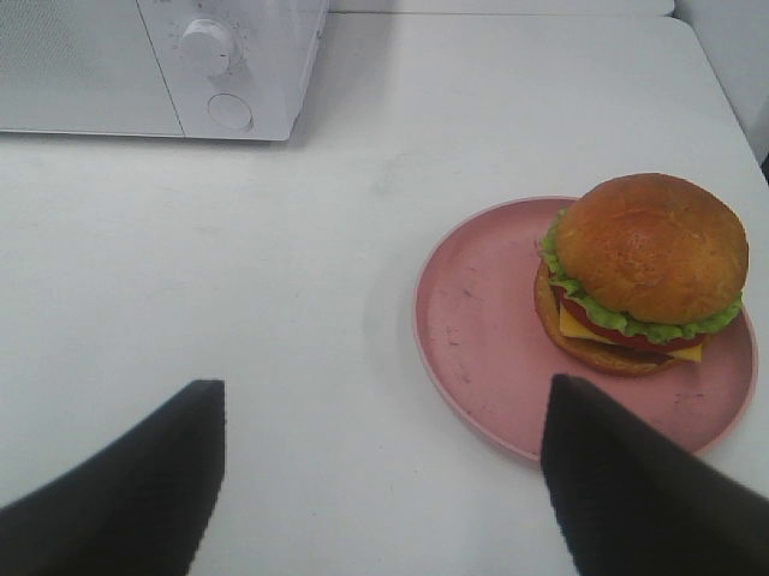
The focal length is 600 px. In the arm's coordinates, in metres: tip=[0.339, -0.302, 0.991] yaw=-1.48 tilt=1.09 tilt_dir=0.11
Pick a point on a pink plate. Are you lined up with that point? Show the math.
Pink plate: pixel (481, 324)
Spot straight below the gripper: below the image
Offset right in the image ≈ 0.060 m
Offset up in the image ≈ 0.165 m
Image right, in the arm's axes = (cos(yaw), sin(yaw)) = (cos(-1.48), sin(-1.48)) = (0.091, -0.996)
Image up, in the arm's axes = (-sin(yaw), cos(yaw)) = (0.996, 0.091)
Move = offset right · image right + offset up · image up = 0.060 · (0.091, -0.996) + 0.165 · (0.996, 0.091) = (0.170, -0.045) m
Goal = tip + move = (0.339, -0.302) + (0.170, -0.045) = (0.509, -0.347) m
Distance to move = √(0.170² + (-0.045)²) = 0.176 m
Lined up (within 0.02 m)? 0.176 ≥ 0.02, so no
